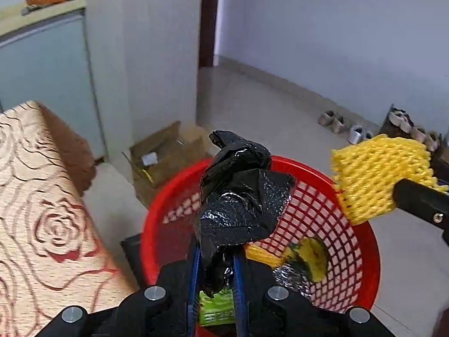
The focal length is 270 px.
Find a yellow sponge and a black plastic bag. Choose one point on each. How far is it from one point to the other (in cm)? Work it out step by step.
Yellow sponge: at (369, 169), depth ≈ 13.8 cm
Black plastic bag: at (245, 198), depth ≈ 10.8 cm
Offset across the image ≈ 8.1 cm
Depth offset = 13.8 - 10.8 = 3.0 cm
Distance = √(offset across the image² + depth offset²) = √(8.1² + 3.0²) = 8.6 cm
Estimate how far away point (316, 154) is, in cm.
140.3
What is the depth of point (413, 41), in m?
1.076
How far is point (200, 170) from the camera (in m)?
0.259
